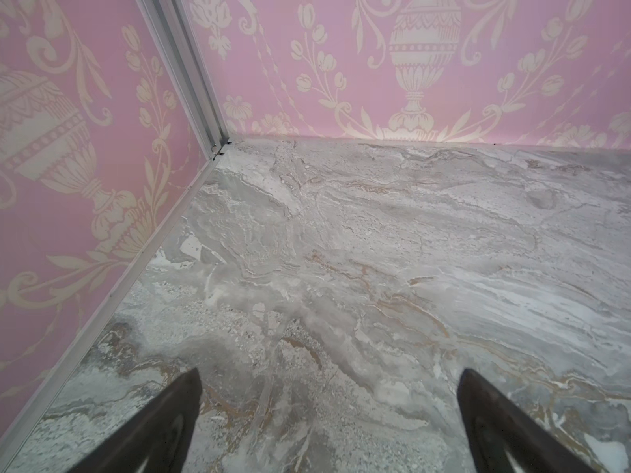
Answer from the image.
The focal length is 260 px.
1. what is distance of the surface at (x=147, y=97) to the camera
34.9 cm
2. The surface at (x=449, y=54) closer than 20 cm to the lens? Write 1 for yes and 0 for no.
0
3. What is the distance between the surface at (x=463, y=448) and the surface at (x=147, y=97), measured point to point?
46.1 cm
